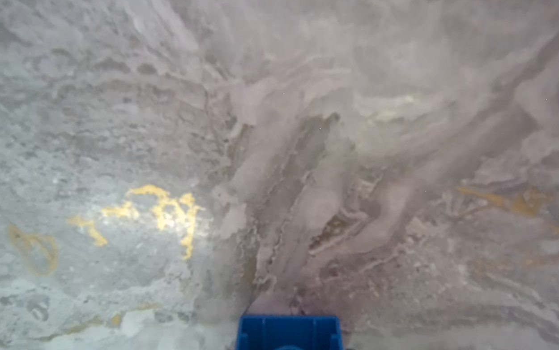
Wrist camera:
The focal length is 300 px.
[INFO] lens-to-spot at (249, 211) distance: 8.5 centimetres
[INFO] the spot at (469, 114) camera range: 7.6 centimetres
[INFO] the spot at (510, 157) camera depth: 7.8 centimetres
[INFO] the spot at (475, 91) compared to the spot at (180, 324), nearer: the spot at (475, 91)
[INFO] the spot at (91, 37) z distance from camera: 7.5 centimetres
